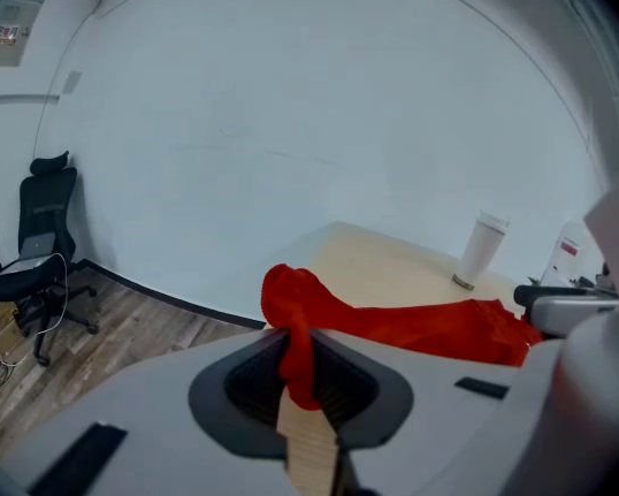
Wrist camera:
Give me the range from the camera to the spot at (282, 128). 0.571 m
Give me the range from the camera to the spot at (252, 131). 0.571 m
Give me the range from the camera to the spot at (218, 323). 1.042 m
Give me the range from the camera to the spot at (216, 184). 0.652 m
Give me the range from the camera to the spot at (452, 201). 0.673 m
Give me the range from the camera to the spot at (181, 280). 0.861 m
